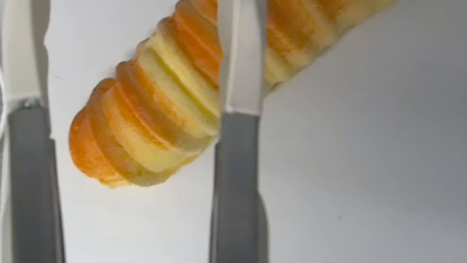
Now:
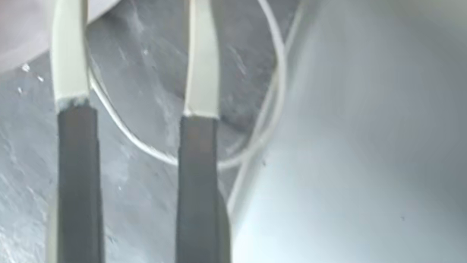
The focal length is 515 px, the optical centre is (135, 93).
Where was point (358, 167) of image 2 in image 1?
[102, 238]
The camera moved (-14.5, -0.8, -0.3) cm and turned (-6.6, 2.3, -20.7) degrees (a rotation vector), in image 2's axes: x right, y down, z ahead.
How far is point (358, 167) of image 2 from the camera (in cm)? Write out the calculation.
In image 1: (102, 238)
Lens distortion: small, but non-square pixels can throw off triangulation
Depth by eye ~ 24.3 cm
